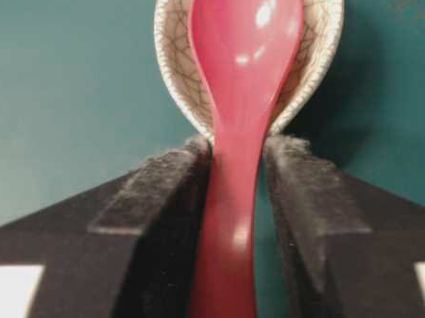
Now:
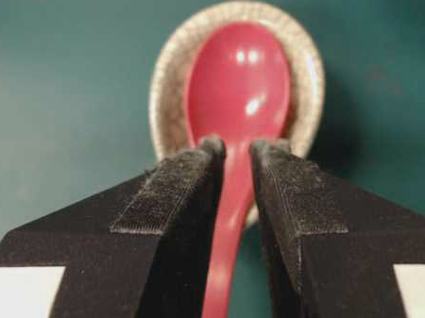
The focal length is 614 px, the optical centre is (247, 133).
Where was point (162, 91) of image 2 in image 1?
[167, 16]
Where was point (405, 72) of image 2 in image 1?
out of view
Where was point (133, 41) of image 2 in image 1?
out of view
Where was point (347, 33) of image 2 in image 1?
out of view
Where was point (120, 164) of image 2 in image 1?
[124, 108]
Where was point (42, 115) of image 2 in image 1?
[42, 65]
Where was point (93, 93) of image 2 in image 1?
[96, 41]
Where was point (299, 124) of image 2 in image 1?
[318, 40]
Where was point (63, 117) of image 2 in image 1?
[64, 66]
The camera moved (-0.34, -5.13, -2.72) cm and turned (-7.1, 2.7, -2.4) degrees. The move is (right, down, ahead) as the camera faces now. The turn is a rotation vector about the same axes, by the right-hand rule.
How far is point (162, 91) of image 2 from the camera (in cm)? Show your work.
Match in image 1: (167, 16)
Lens distortion: small
Corrected for the turn = (167, 16) rotated by (7.1, -2.7, 2.4) degrees = (141, -70)
Shift in y = -70 - 91 = -161 px
Pixels from centre = -70 - 133 = -203 px
Depth = (focal length · move down - pixels from centre · move ahead) / shift = (614 · (-5.13) - (-203) · (-2.72)) / (-161) = (-3149.82 - 552.16) / (-161) = -3701.98 / (-161) = 23.0 cm
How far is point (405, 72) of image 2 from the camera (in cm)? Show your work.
Match in image 1: out of view, so can't triangulate
Estimated depth ≈ 25.3 cm
